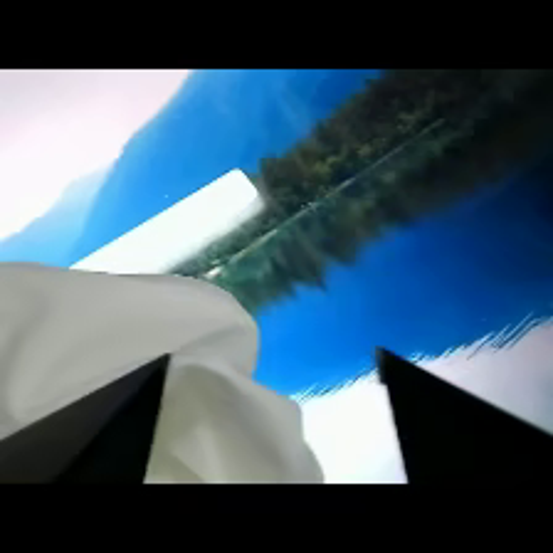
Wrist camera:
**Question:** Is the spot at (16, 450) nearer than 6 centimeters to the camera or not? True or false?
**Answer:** False.

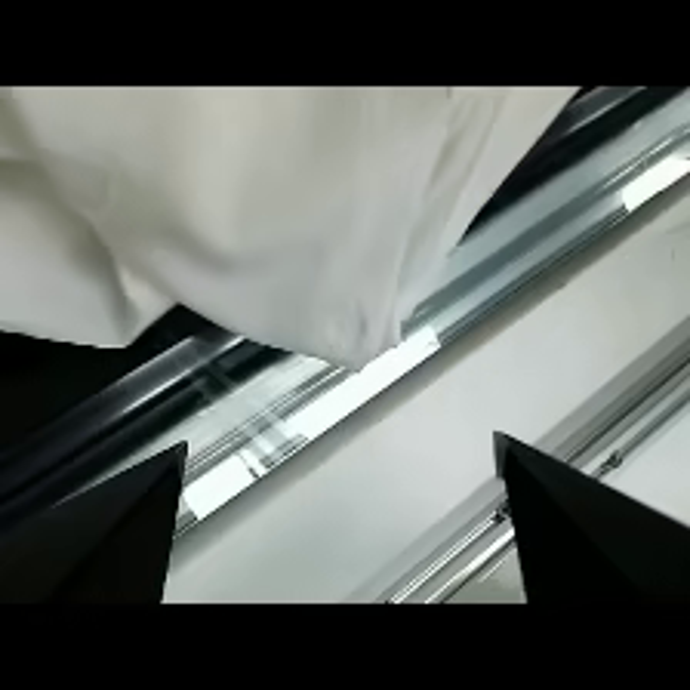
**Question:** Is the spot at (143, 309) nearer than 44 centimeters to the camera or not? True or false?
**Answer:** True.

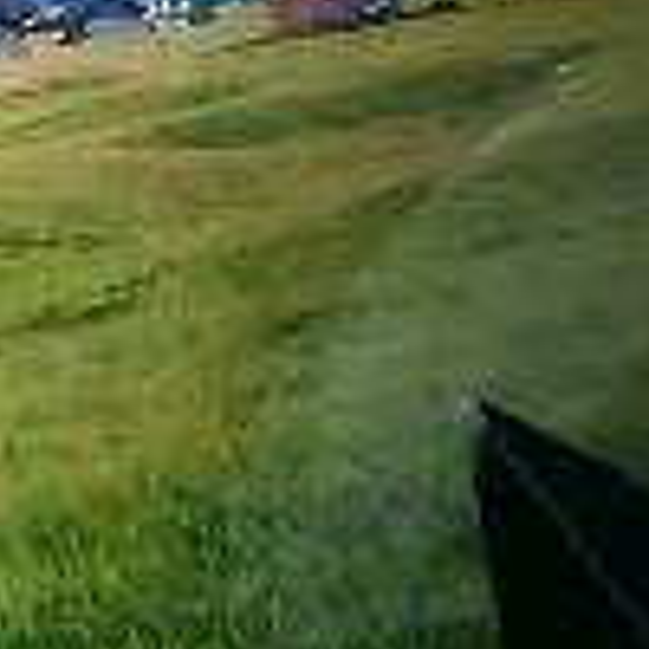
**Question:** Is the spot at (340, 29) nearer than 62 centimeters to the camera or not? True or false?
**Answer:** False.

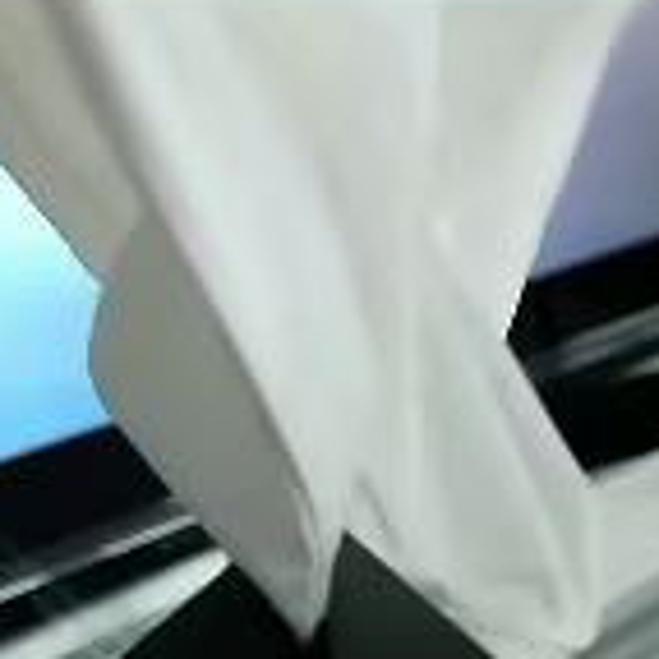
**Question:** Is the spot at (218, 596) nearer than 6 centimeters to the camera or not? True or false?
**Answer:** False.

